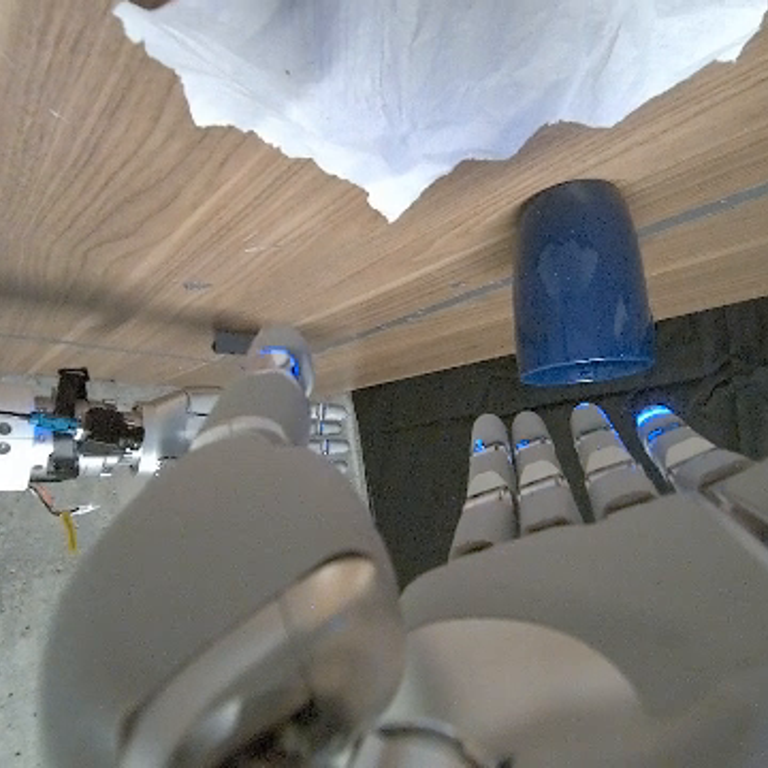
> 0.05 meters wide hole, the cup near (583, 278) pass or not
no
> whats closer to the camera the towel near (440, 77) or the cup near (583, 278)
the towel
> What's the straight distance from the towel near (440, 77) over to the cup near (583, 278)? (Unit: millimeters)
131 millimeters
